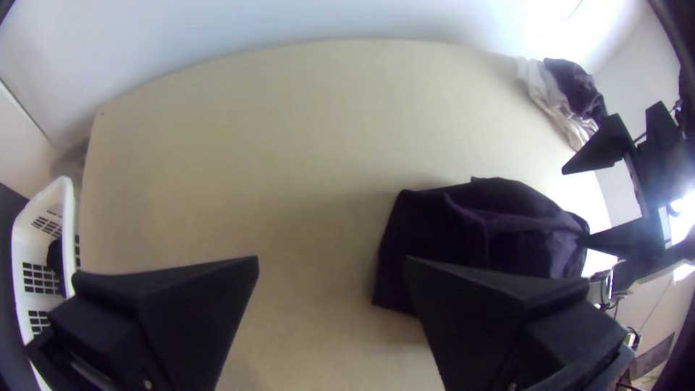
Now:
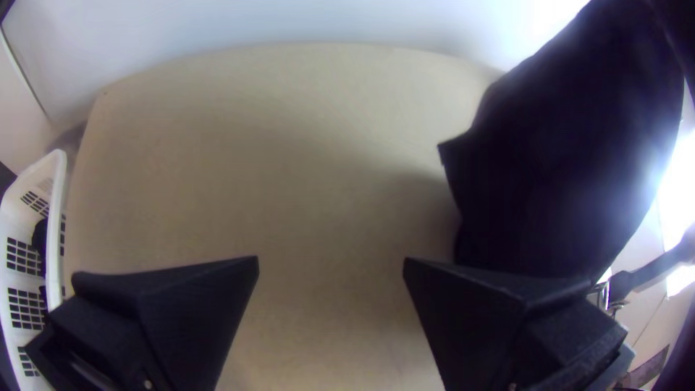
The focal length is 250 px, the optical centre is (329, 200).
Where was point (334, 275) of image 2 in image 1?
[336, 281]
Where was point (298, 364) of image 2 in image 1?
[306, 365]
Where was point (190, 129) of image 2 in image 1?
[189, 145]
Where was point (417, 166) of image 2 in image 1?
[413, 168]
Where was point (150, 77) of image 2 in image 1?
[146, 92]
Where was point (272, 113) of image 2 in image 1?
[268, 122]
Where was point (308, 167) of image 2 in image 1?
[306, 176]
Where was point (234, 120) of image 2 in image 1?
[232, 132]
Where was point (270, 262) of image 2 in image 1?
[272, 268]
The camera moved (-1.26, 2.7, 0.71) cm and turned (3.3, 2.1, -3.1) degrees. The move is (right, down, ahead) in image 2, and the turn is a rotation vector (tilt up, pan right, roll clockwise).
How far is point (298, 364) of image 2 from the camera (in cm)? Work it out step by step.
In image 1: (306, 365)
Lens distortion: too large to triangulate
Depth ≈ 21.8 cm
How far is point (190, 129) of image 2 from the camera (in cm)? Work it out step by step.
In image 1: (189, 145)
Lens distortion: too large to triangulate
Depth ≈ 29.9 cm
